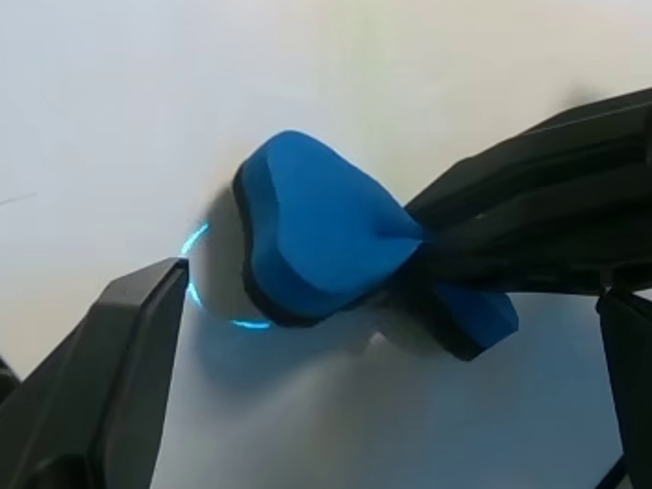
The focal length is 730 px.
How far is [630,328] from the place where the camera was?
0.11 m

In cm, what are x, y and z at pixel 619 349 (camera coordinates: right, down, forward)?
(4.6, 1.7, 11.4)

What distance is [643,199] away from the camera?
13.3cm

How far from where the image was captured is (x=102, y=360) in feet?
0.30

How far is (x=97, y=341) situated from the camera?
0.09 m

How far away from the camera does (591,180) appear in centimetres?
14.2

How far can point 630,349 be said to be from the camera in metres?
0.11

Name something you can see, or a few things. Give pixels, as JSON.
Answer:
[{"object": "eraser", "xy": [315, 252]}]

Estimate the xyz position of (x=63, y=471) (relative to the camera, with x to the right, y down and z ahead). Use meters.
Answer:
(-0.028, 0.024, 0.077)

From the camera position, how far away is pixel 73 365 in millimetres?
89

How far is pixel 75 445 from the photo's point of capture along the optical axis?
0.255 feet
